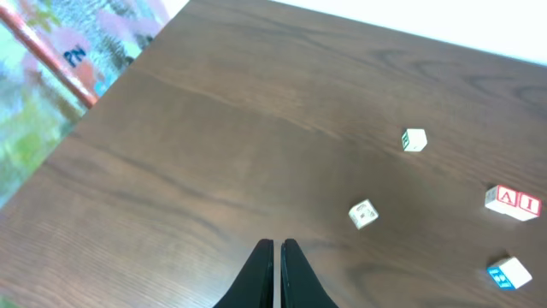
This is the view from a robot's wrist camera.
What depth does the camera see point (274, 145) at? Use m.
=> Around 0.521 meters.
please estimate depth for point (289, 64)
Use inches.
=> Approximately 24.3 inches.
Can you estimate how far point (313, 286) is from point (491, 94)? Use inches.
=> That's roughly 26.7 inches.
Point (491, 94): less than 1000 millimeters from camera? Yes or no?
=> yes
